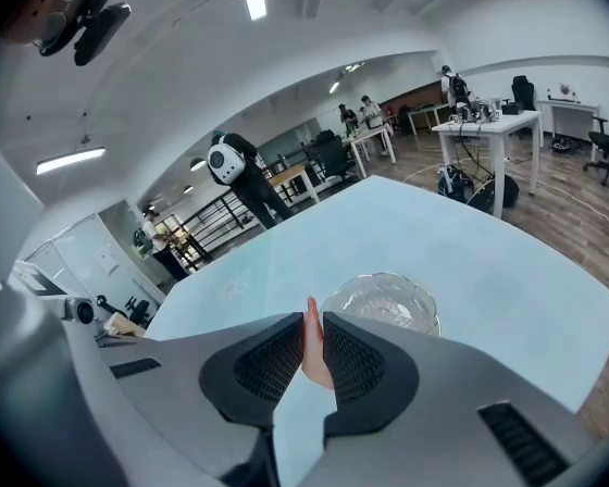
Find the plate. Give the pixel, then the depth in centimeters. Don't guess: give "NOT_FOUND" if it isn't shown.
(387,302), 21 cm

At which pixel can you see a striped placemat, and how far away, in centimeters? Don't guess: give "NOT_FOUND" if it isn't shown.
NOT_FOUND

